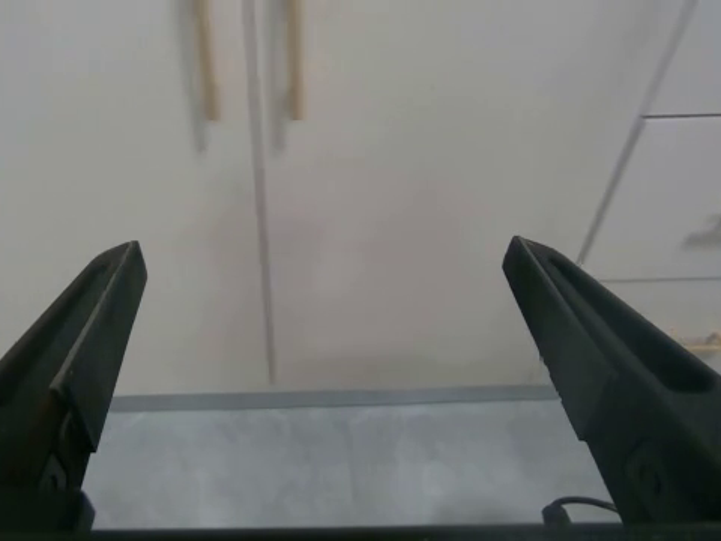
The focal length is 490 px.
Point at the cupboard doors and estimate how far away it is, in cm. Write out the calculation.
Position in the image: (415, 196)
Endpoints: (268, 193), (601, 193)
Size in the image = 601 − 268 = 333 px
Real size ≈ 39.4 cm
Depth = focal length × real size / size in the image = 490 × 39.4 / 333 = 58.0 cm
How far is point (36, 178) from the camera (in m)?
0.54
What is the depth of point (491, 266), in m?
0.64
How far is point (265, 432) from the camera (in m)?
0.84
